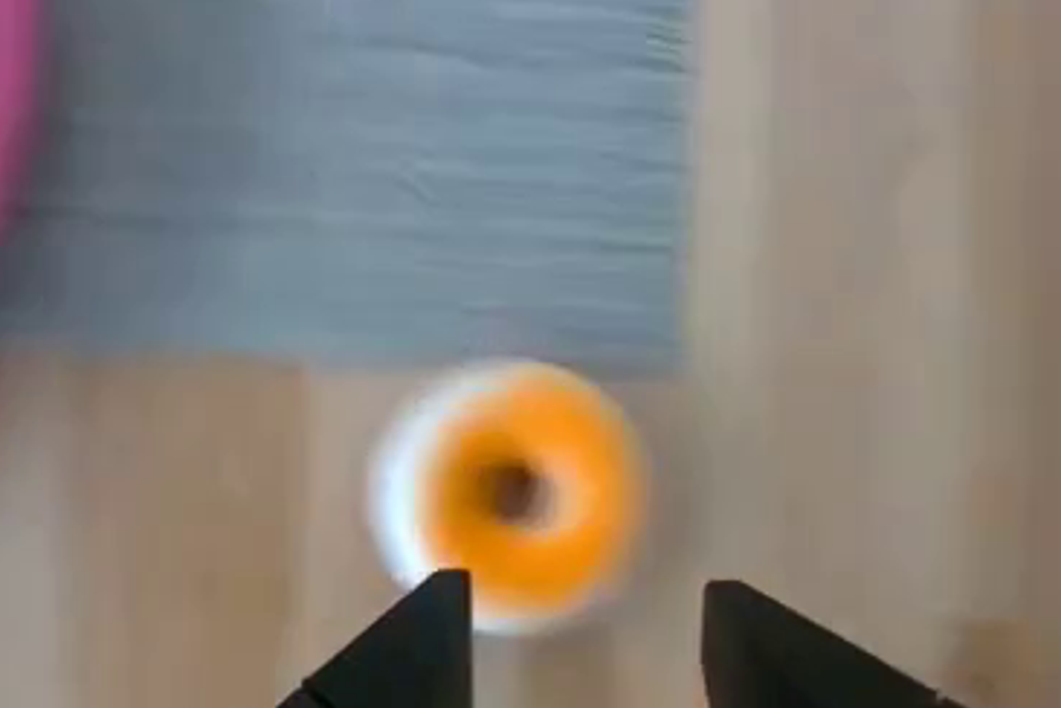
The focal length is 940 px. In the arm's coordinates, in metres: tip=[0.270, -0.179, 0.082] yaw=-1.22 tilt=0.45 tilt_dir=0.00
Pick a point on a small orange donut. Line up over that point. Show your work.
Small orange donut: at (508, 491)
Where the gripper would land: (506, 582)
Error right in the image ≈ 0.000 m
Error up in the image ≈ 0.017 m
Image right, in the arm's axes = (cos(yaw), sin(yaw)) = (cos(-1.22), sin(-1.22)) = (0.344, -0.939)
Image up, in the arm's axes = (-sin(yaw), cos(yaw)) = (0.939, 0.344)
Move = error right · image right + error up · image up = 0.000 · (0.344, -0.939) + 0.017 · (0.939, 0.344) = (0.016, 0.006) m
Goal = tip + move = (0.270, -0.179) + (0.016, 0.006) = (0.286, -0.173) m
Length of the move = √(0.016² + 0.006²) = 0.017 m
Lined up already (within 0.02 m)? 0.017 < 0.02, so yes
